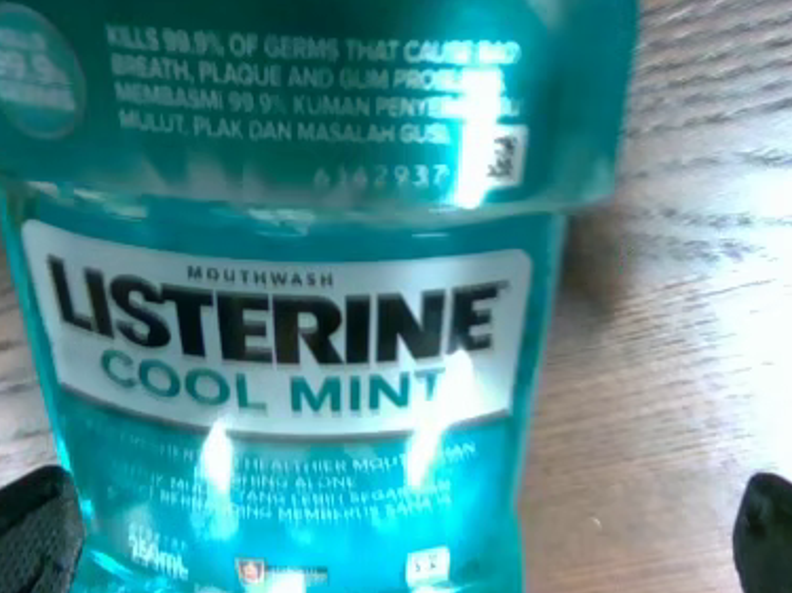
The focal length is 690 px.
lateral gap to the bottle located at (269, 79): Left: 1.3 centimeters.
